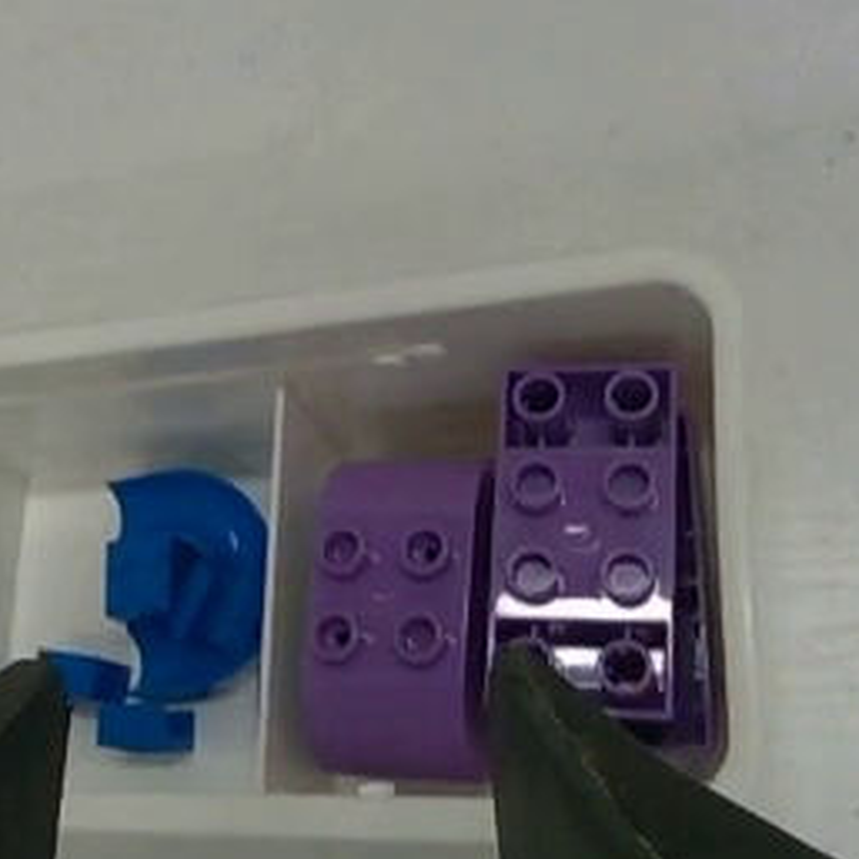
Input: If the tiny blue brick at x=148, y=730 tows the purple lego at x=392, y=663 behind it, which way is the pair heading in the image, left or right?
a. left b. right
Output: a
Input: Would a rightward swipe starting at the tiny blue brick at x=148, y=730, as seen by the camera, head toward the purple lego at x=392, y=663?
a. yes b. no
Output: a
